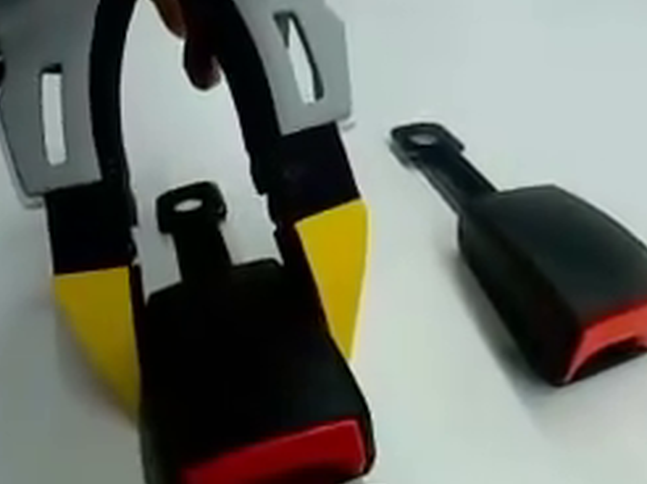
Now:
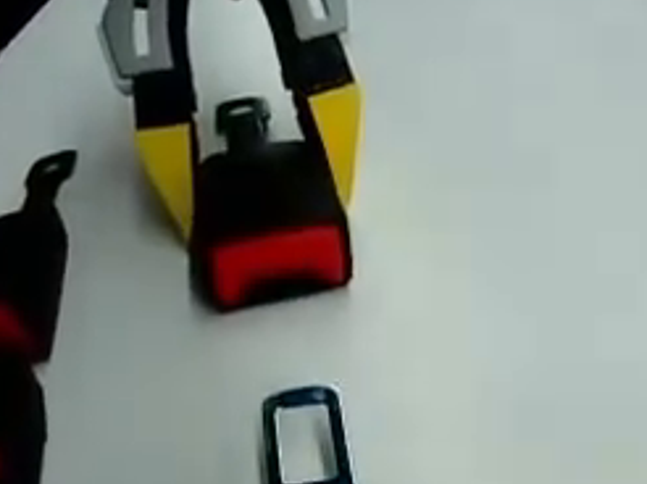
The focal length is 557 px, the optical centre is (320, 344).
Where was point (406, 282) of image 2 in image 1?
out of view
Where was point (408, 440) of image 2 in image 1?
out of view
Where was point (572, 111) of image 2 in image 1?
out of view
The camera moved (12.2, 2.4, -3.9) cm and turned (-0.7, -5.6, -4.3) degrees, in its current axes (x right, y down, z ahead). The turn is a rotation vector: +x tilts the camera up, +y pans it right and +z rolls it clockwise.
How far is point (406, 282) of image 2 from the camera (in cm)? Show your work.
Same point in image 1: out of view, so can't triangulate
Depth by eye: about 19.5 cm
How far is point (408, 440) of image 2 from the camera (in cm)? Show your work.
Same point in image 1: out of view, so can't triangulate
Depth by eye: about 15.5 cm
